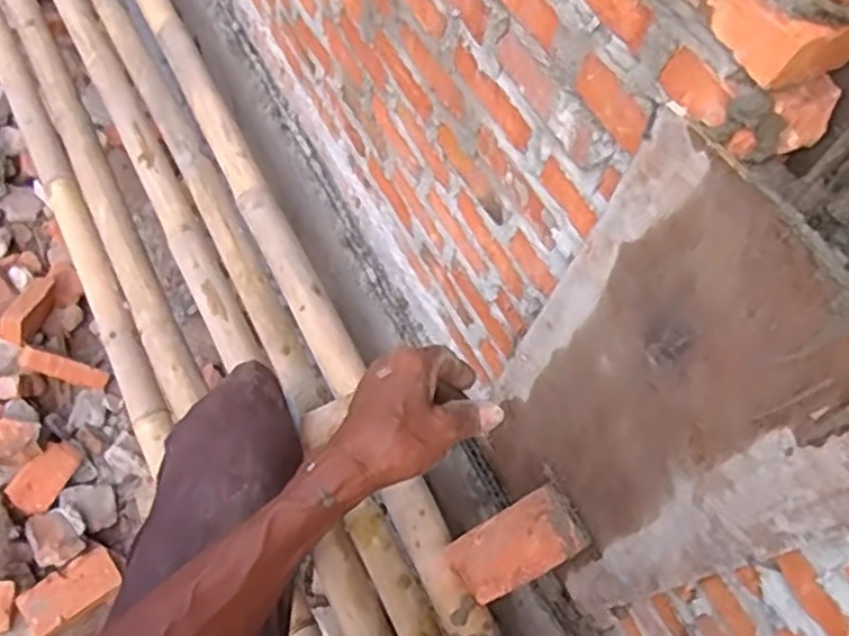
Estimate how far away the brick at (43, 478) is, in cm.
132.9
